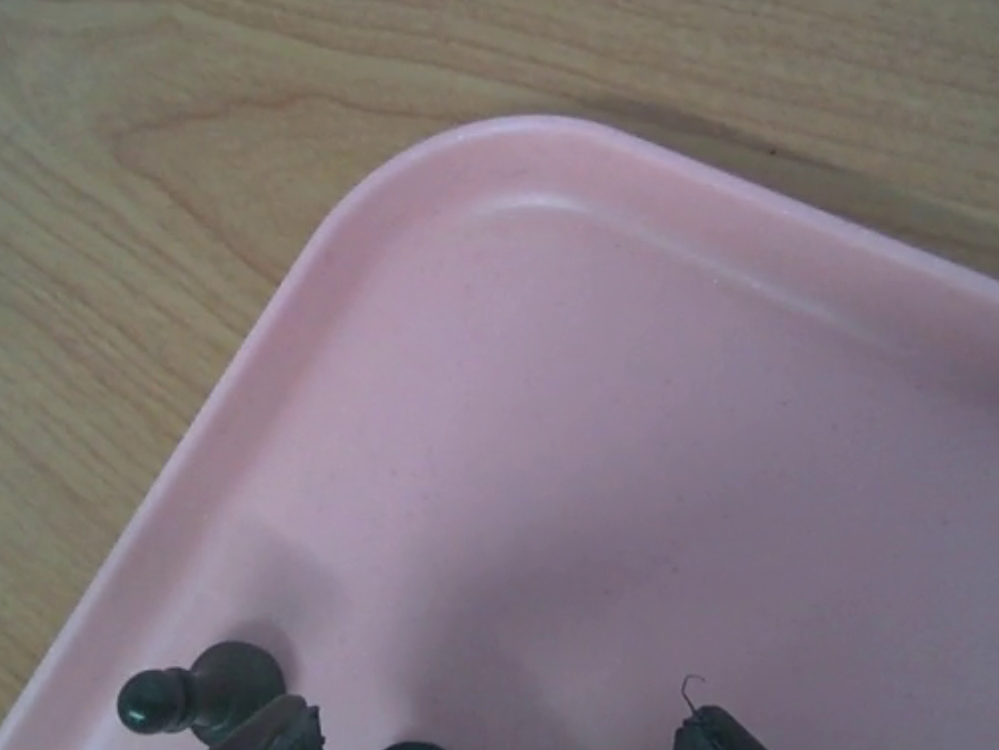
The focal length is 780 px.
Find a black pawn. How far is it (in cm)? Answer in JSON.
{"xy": [232, 679], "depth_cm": 11.1}
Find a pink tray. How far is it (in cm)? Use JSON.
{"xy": [587, 421], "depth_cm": 11.2}
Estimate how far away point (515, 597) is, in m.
0.110
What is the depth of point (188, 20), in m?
0.158
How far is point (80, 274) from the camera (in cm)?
15.2
